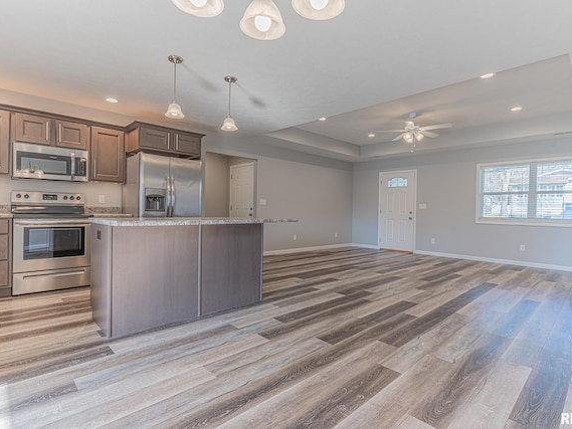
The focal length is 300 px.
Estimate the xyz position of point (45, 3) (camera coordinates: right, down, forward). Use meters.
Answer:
(-1.73, -1.52, 2.18)

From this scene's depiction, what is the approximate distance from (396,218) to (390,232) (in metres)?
0.42

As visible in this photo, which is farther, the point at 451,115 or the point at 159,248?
the point at 451,115

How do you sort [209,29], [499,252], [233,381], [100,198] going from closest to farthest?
[233,381], [209,29], [100,198], [499,252]

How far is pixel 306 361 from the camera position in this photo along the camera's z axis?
210 cm

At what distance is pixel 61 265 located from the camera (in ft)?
12.5

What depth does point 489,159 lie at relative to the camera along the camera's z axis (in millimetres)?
6384

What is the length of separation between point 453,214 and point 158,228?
21.5 ft

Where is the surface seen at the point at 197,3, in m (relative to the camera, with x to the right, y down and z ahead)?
(-0.47, -1.13, 1.61)

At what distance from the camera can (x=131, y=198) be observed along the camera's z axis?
447 cm

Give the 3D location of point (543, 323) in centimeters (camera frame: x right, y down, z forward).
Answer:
(248, 105, 289)

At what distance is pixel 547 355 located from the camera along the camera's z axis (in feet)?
7.36

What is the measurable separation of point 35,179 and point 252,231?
298cm

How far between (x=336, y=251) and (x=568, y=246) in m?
4.45

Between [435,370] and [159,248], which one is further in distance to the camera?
[159,248]

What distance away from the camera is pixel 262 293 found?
11.9 ft

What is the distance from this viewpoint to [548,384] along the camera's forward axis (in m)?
1.87

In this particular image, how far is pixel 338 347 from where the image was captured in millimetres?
2322

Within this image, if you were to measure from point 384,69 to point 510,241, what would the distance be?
514cm

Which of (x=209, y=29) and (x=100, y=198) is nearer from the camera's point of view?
(x=209, y=29)

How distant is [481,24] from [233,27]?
6.30 feet

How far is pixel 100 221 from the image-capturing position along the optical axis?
2.52m

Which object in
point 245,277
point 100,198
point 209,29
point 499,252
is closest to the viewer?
point 209,29
